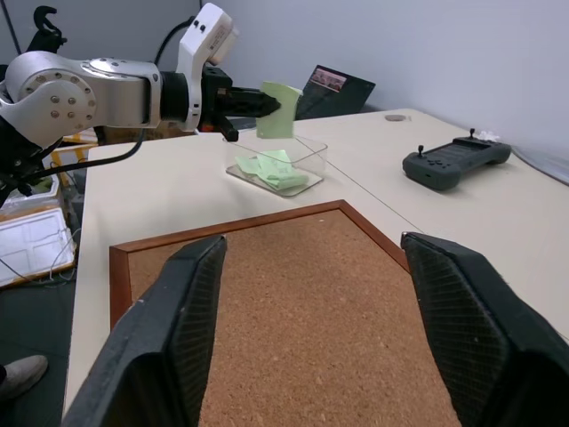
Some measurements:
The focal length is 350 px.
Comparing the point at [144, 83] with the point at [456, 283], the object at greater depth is the point at [144, 83].
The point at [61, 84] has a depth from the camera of 270 mm.
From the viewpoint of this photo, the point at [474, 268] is 72 mm away.
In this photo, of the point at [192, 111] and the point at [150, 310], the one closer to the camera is the point at [150, 310].
